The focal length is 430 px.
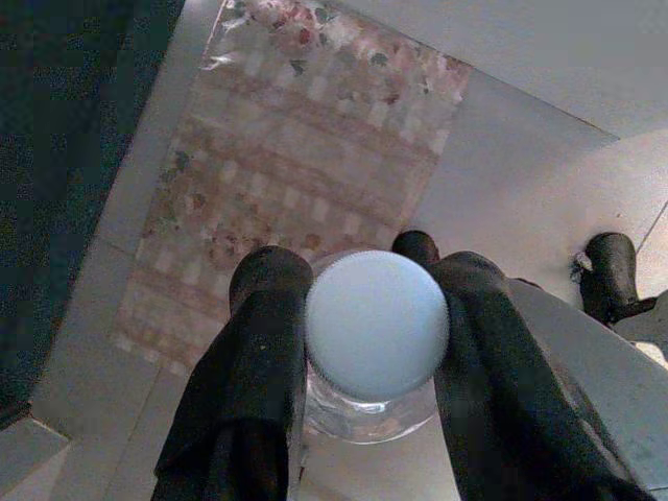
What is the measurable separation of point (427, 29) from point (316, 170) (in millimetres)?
244

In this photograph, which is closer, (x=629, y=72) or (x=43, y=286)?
(x=629, y=72)

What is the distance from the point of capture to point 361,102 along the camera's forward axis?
63.0cm

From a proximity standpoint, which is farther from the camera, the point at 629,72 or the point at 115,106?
the point at 115,106

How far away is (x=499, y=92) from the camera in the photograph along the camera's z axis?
0.609 m

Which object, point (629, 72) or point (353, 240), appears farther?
point (353, 240)

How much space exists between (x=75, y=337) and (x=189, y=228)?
0.288 meters

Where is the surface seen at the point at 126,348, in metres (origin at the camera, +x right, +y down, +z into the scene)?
(-0.358, 0.169, 0.724)

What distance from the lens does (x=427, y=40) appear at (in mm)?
590

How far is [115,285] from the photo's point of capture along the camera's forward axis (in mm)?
710

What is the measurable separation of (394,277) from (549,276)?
2.083 feet

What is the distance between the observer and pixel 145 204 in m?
0.684

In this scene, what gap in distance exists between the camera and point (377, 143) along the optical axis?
636 mm

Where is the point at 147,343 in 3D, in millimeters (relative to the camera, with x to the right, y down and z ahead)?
(-320, 161, 719)

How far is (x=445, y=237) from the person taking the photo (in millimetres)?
645

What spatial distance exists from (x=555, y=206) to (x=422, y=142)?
216 millimetres

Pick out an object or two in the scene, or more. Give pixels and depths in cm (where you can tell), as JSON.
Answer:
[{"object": "clear bottle", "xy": [376, 356]}, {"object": "patterned floor mat", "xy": [293, 168], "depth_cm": 65.4}]

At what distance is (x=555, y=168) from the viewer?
61.4 centimetres
